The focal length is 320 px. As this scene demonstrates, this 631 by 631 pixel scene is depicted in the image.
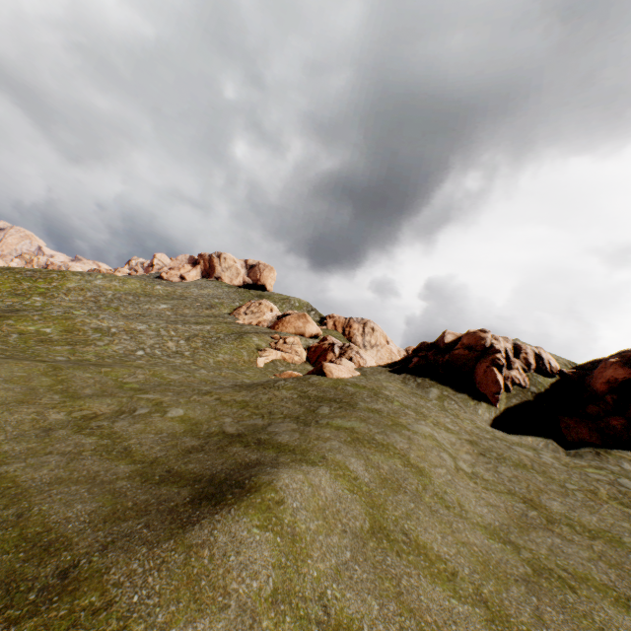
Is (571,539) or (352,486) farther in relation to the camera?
(571,539)

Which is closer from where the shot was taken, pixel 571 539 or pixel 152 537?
pixel 152 537

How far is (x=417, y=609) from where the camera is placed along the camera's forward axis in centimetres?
591

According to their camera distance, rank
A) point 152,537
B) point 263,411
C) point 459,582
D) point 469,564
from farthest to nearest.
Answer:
point 263,411 → point 469,564 → point 459,582 → point 152,537

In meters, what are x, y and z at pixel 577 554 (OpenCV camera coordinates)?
(7.31, 6.68, 8.81)

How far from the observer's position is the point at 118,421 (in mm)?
13898

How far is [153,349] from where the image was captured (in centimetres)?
3491

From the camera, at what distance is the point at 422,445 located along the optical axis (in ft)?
42.5

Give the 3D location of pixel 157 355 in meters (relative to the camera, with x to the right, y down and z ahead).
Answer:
(-16.54, 4.17, 32.97)

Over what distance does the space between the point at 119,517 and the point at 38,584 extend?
190 cm

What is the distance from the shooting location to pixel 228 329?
49750mm

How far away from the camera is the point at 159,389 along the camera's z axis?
1944cm

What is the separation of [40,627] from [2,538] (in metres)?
3.08

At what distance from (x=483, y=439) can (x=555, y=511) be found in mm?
5647

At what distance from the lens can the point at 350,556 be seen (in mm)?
6676

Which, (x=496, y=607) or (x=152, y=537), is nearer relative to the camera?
(x=152, y=537)

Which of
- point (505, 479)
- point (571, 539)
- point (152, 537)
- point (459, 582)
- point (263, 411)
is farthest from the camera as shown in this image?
point (263, 411)

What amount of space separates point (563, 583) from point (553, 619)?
1.57 m

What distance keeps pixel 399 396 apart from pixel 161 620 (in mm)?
17099

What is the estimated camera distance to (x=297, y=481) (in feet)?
25.9

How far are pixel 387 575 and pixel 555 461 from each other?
44.7 ft

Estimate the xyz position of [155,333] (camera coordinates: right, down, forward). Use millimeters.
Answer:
(-20376, 2320, 40125)

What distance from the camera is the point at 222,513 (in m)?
6.45
